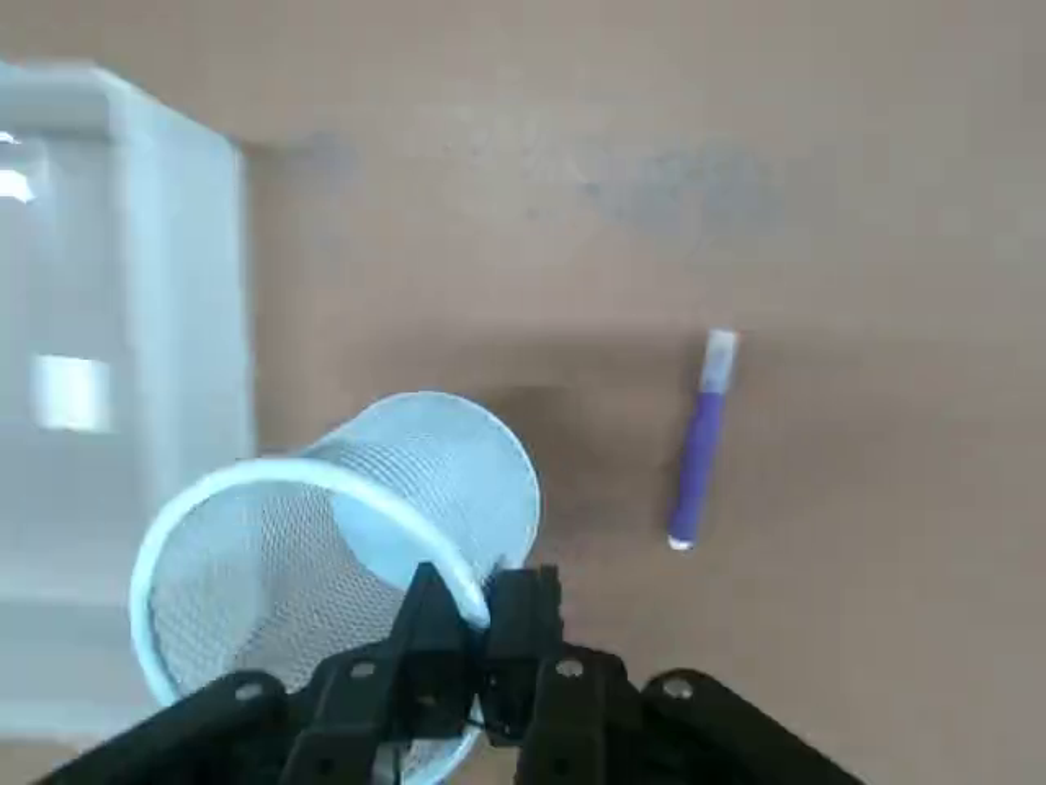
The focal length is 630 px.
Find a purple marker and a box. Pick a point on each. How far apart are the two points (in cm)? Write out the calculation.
Purple marker: pixel (703, 452), depth ≈ 36.1 cm
Box: pixel (182, 296), depth ≈ 29.6 cm
Gap across the image ≈ 27.5 cm
Depth gap = 36.1 - 29.6 = 6.5 cm
Distance = √(gap across the image² + depth gap²) = √(27.5² + 6.5²) = 28.3 cm
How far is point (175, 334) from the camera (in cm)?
29.3
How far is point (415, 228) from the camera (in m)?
0.351
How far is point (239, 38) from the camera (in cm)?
33.5
